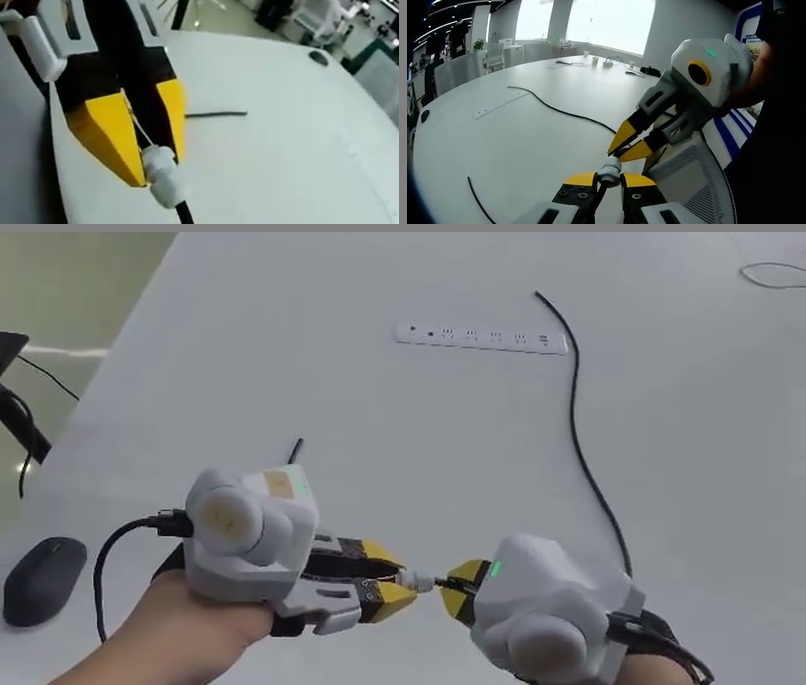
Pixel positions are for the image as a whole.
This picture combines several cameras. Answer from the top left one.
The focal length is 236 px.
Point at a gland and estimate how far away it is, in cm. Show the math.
Position in the image: (164, 175)
Edges: (158, 147), (173, 207)
Span in the image = sqrt((173 - 158)^2 + (207 - 147)^2) = 62 px
True span ≈ 3.0 cm
Depth = focal length * true span / span in the image = 236 * 3.0 / 62 = 11.4 cm
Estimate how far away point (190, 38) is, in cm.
61.7
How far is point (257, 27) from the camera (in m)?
3.37
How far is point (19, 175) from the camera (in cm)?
22.1
